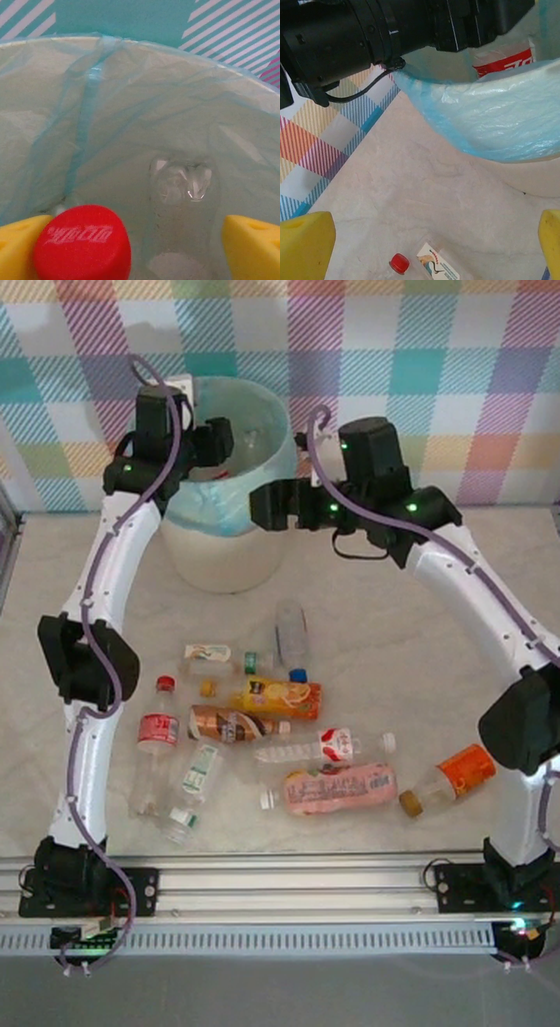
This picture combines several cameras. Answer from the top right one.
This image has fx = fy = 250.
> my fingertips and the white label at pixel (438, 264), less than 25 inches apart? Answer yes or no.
Yes
